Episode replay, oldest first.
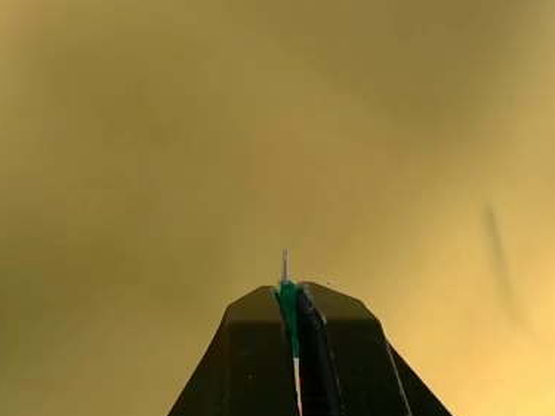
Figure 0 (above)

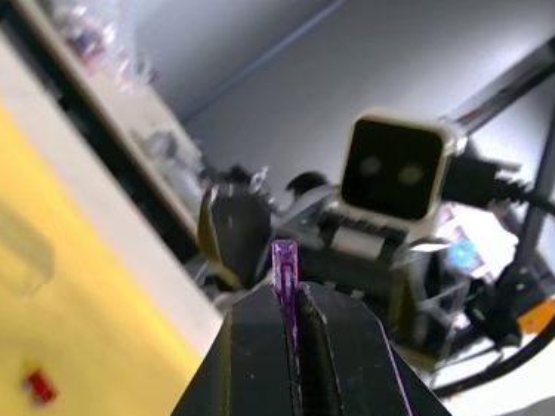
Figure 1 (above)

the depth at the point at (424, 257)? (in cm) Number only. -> 25.8
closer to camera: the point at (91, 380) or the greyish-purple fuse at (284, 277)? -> greyish-purple fuse at (284, 277)
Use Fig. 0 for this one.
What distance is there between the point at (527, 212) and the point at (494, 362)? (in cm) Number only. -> 3.4
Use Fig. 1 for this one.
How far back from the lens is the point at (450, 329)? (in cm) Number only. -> 26.8
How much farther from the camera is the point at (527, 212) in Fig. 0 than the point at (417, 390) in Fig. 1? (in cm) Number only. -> 6.3
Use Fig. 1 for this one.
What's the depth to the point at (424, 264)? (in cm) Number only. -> 25.8
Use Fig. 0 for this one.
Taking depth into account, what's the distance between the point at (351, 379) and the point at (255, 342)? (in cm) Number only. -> 1.3
